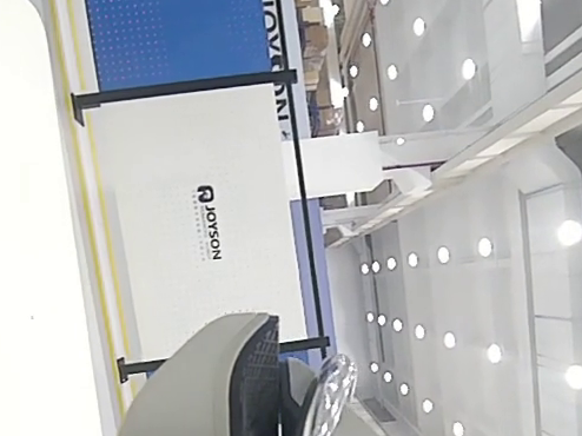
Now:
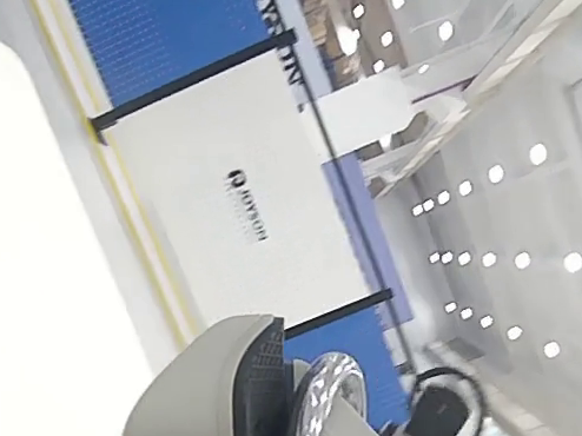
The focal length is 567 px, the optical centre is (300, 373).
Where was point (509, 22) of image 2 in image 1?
[485, 122]
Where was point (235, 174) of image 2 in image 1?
[204, 189]
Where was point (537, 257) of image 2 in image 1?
[463, 341]
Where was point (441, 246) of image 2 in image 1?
[378, 308]
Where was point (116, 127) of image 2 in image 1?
[97, 110]
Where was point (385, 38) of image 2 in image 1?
[372, 103]
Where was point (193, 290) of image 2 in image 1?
[133, 289]
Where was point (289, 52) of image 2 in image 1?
[284, 89]
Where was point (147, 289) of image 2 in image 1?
[87, 277]
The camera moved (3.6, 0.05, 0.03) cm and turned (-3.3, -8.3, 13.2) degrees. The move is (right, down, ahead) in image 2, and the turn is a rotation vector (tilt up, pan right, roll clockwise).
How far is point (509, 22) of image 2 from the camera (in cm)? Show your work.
Same point in image 1: (485, 122)
Lens distortion: too large to triangulate
Depth by eye ≈ 536.1 cm
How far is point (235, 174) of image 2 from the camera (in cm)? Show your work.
Same point in image 1: (204, 189)
Lens distortion: small
Corrected for the turn = (204, 189) rotated by (3.3, 8.3, -13.2) degrees = (242, 174)
Shift in x = 242 - 235 = 7 px, too small to triangulate
Depth by eye ≈ 272.5 cm
